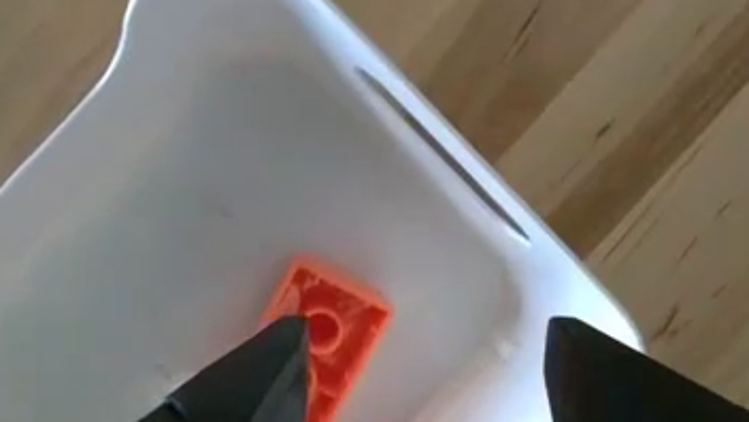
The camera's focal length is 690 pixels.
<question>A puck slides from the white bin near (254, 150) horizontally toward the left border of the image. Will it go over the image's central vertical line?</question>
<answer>no</answer>
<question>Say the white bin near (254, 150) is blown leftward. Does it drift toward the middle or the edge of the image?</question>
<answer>the edge</answer>
